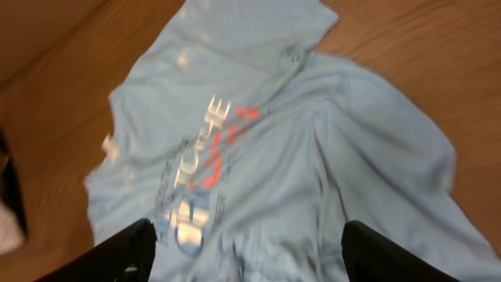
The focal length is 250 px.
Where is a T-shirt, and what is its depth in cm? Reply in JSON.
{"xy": [274, 146], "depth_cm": 35.7}
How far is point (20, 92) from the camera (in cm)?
53.6
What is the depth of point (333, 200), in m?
0.336
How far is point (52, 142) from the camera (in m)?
0.517
